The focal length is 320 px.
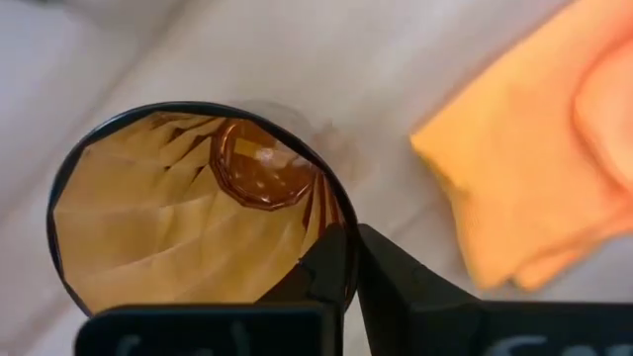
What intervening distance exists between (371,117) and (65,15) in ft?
0.58

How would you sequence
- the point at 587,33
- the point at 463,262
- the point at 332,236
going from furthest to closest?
the point at 463,262, the point at 587,33, the point at 332,236

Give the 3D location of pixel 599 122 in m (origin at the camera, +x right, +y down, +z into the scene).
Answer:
(0.162, -0.034, 0.183)

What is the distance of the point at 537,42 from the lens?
176mm

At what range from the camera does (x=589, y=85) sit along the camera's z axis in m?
0.18

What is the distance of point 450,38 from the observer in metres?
0.18

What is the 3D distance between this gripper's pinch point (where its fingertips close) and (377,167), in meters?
0.11

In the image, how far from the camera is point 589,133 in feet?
0.61

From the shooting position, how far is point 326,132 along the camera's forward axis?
199 millimetres

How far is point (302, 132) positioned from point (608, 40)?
0.18m

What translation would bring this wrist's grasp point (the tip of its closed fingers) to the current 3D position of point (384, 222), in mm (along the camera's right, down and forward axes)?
(35, 9, 111)

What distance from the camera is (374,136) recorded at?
0.660ft

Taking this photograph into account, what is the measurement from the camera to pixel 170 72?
18.2 cm

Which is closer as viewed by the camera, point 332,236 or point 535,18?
point 332,236

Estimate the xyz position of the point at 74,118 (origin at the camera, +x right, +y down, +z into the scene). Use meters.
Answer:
(-0.144, -0.037, 0.187)

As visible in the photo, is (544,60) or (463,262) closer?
(544,60)

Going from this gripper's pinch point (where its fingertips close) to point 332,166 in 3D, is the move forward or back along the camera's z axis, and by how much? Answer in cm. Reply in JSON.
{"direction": "forward", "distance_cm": 9.7}

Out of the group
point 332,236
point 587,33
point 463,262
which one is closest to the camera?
point 332,236

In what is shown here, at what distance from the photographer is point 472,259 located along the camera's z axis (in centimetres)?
20.7

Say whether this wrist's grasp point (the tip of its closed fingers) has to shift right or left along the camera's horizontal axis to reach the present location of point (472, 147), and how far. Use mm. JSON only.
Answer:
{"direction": "right", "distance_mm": 75}

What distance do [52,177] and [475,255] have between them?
272 millimetres

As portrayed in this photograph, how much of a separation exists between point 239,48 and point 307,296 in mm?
160

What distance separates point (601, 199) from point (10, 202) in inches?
14.82

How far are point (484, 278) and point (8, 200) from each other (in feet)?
1.02

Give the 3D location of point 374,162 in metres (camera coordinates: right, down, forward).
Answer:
(0.035, -0.012, 0.207)

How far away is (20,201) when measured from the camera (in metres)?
0.20

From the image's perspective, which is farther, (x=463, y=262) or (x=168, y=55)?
(x=463, y=262)
